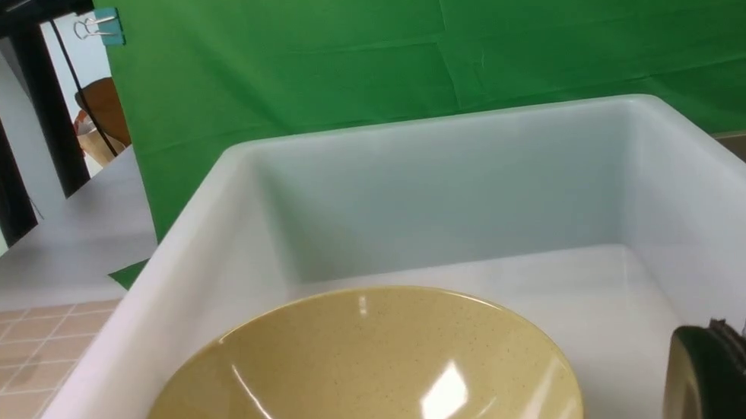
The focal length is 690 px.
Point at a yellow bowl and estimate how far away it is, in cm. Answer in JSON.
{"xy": [395, 376], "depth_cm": 44.7}
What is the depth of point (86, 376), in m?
0.326
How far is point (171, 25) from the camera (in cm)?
63.4
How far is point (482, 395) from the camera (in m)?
0.425
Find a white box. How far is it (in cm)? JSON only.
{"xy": [574, 211], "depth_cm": 68.0}
